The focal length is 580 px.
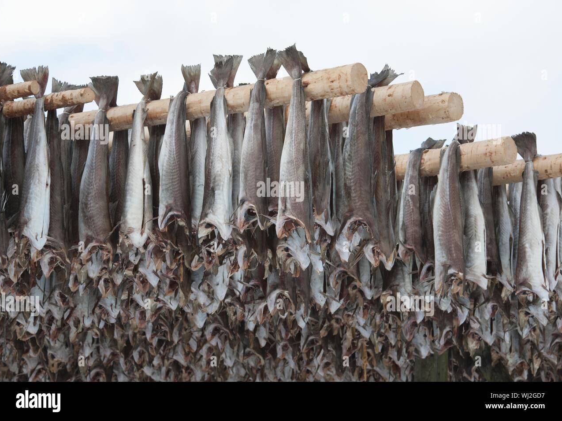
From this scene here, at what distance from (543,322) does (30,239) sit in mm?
3833

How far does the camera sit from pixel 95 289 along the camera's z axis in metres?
5.65

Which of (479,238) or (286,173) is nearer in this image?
(286,173)

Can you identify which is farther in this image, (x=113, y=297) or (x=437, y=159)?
(x=113, y=297)

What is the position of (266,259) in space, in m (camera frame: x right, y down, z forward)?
(-0.10, 0.33, 3.89)

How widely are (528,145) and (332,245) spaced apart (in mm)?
1817

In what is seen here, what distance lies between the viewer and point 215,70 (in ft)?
12.5

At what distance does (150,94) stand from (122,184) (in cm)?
67

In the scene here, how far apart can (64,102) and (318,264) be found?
2082mm

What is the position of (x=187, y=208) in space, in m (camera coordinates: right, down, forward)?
(-0.59, -0.02, 3.67)

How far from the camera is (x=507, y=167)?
14.9 feet

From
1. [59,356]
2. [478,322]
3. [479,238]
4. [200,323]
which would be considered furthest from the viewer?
[59,356]

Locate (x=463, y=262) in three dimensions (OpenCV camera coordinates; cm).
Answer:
(120, 34, 385)

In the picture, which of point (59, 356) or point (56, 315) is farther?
point (59, 356)

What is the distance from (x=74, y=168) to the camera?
168 inches

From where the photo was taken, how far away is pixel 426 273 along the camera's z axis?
13.7 ft

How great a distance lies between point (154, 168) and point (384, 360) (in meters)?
5.03

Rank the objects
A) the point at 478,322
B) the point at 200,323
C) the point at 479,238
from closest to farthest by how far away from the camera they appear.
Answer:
1. the point at 479,238
2. the point at 478,322
3. the point at 200,323

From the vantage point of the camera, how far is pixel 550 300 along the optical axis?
5679mm

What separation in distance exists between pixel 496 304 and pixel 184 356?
175 inches

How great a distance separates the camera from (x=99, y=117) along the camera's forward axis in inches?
158

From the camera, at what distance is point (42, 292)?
521cm

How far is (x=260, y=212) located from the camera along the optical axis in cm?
350
